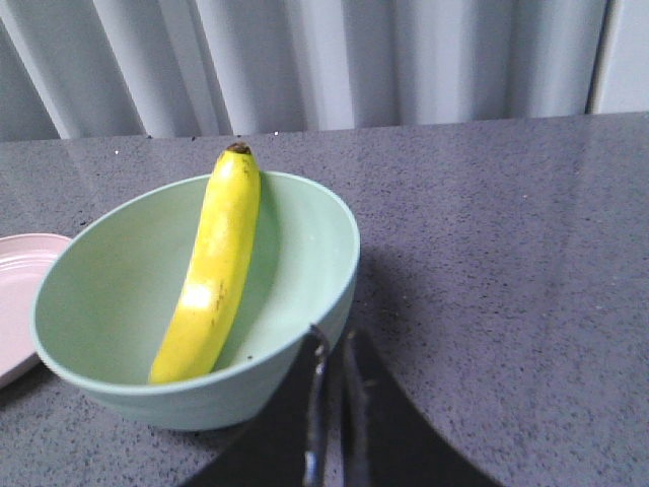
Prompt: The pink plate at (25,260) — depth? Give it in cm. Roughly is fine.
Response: Somewhere near 48 centimetres.

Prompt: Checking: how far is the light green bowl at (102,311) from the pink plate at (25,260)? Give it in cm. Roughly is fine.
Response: 20 centimetres

